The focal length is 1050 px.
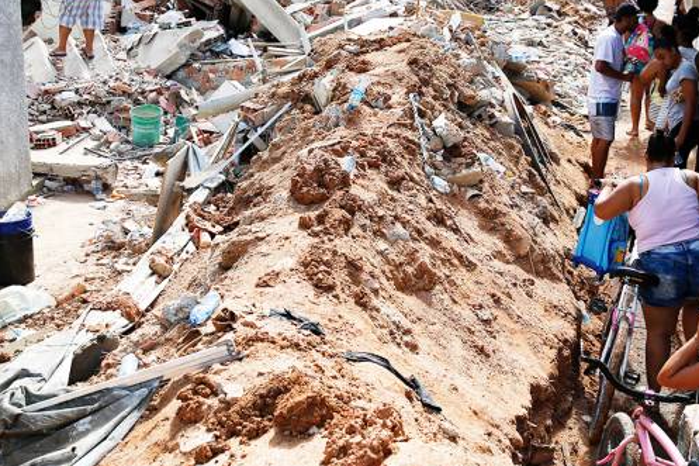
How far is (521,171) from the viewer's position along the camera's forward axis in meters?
9.46

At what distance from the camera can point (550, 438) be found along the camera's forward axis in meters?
6.36

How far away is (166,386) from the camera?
495 centimetres

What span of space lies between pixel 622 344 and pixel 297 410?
2965mm

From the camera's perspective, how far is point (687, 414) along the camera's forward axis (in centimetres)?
507

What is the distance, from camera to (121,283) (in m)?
7.52

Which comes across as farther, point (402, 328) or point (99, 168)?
point (99, 168)

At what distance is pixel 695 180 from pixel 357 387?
2604mm

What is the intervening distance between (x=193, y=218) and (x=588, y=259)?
3002mm

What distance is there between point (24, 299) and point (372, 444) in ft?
15.2

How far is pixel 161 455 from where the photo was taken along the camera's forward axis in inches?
173

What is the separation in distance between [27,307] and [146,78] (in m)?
6.31

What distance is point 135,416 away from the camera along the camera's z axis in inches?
193

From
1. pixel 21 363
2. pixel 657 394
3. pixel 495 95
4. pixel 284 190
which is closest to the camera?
pixel 657 394

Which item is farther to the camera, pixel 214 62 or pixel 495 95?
pixel 214 62

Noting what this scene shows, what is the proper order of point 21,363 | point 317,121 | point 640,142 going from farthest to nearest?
1. point 640,142
2. point 317,121
3. point 21,363

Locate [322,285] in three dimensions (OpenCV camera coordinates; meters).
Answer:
(-0.14, 0.28, 5.65)

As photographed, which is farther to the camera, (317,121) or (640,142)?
(640,142)

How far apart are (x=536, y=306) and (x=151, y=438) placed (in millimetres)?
3650

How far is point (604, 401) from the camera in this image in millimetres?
6191

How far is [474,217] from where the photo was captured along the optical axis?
8.01 m

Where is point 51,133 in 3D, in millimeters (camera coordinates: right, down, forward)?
(-3306, -1116, 11862)

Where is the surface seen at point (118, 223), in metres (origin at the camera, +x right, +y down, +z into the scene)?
(-2.08, -0.09, 9.64)
